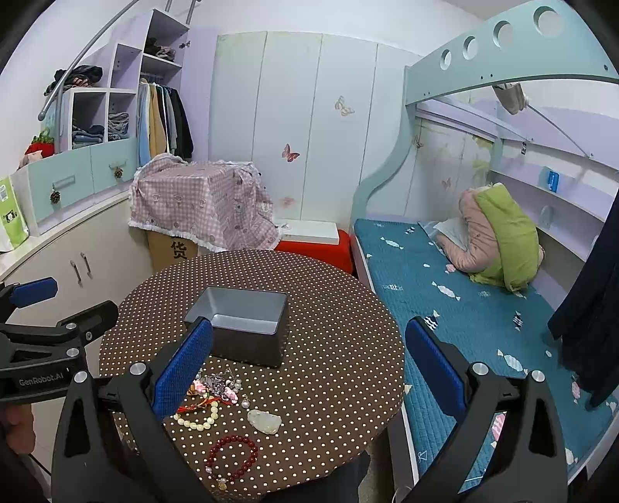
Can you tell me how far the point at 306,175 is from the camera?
1.663 metres

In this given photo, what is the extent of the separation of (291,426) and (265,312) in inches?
7.74

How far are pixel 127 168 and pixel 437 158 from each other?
2063mm

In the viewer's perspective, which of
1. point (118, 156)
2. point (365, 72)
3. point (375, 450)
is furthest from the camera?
point (365, 72)

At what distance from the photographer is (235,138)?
1531mm

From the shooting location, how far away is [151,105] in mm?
969

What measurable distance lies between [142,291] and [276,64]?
5.377ft

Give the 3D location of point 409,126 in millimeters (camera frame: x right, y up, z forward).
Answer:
(722, 897, 1431)

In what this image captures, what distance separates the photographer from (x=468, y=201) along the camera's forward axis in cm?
121.3

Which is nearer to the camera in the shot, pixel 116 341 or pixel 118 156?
pixel 116 341

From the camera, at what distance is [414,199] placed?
5.561 feet

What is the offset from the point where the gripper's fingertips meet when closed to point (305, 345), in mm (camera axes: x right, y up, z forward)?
(-8, -118, 245)

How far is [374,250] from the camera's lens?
136.7 centimetres

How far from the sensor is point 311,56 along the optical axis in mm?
1252

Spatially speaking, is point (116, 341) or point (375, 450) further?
point (375, 450)

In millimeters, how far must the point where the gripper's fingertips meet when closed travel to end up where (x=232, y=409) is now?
236

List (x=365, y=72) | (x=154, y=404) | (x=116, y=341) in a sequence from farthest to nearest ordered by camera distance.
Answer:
(x=365, y=72)
(x=116, y=341)
(x=154, y=404)

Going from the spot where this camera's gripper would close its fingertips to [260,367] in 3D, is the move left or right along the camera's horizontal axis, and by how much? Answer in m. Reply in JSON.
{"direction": "left", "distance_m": 0.074}

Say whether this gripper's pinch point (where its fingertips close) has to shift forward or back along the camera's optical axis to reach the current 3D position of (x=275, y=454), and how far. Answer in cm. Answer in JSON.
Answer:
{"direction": "forward", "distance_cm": 7.8}

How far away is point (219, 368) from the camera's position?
31.2 centimetres

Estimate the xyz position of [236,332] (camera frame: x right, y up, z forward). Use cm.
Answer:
(-9.5, -10.5, 29.3)

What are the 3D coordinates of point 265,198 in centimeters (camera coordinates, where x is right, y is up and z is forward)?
(-28.2, 34.5, 150.1)

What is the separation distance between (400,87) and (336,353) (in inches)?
69.24

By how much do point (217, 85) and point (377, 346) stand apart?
1.843 metres

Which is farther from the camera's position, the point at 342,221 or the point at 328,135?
the point at 342,221

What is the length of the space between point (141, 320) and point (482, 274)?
1.484 m

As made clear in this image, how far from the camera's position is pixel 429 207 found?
171.3cm
